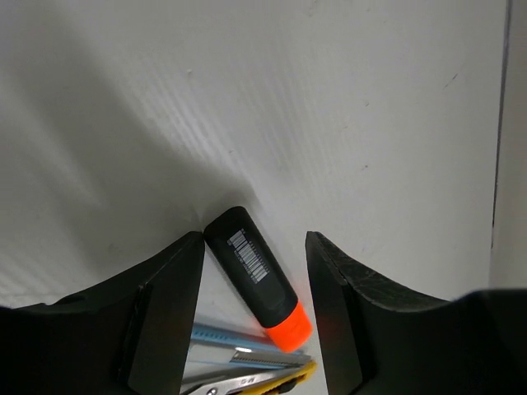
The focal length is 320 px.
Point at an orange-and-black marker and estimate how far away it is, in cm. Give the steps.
Location: (236, 243)
Edge pixels: (240, 293), (280, 268)
Apparent span = sqrt((280 - 240)**2 + (293 - 268)**2) = 47 px
Real span ~ 2.4 cm
Distance = focal length * real span / apparent span = 320 * 2.4 / 47 = 16.3 cm
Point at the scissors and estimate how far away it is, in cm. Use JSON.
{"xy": [273, 382], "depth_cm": 21.7}
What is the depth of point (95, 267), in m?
0.13
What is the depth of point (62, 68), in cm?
10.2
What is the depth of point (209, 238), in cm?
14.9
